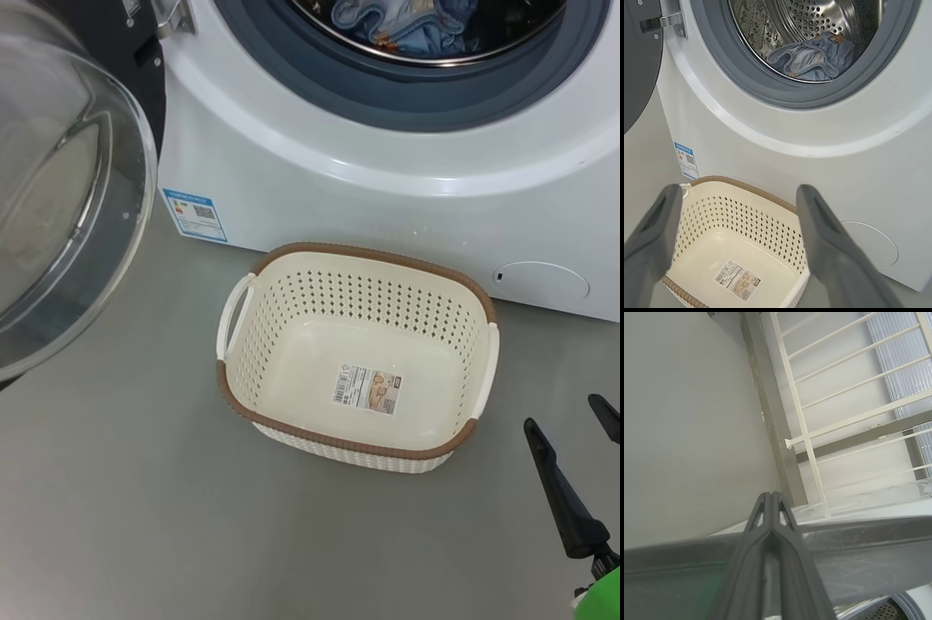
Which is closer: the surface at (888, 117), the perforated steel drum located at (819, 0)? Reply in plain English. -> Pretty sure it's the surface at (888, 117).
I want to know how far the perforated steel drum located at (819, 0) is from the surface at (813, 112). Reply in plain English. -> Close to 36 cm.
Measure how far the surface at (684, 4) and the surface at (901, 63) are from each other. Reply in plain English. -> roughly 33 cm
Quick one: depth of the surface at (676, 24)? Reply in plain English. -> The camera is 45 cm from the surface at (676, 24).
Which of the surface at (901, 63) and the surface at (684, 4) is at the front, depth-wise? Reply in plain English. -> The surface at (901, 63) is closer.
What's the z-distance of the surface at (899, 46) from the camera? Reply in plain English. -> Depth: 32 cm.
